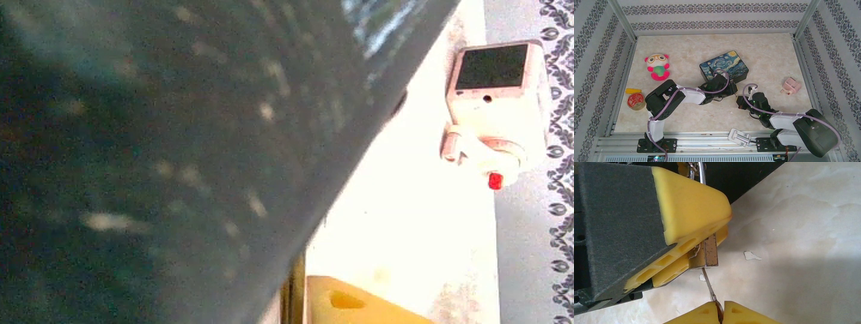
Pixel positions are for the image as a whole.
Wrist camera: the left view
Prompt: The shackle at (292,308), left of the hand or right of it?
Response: Right.

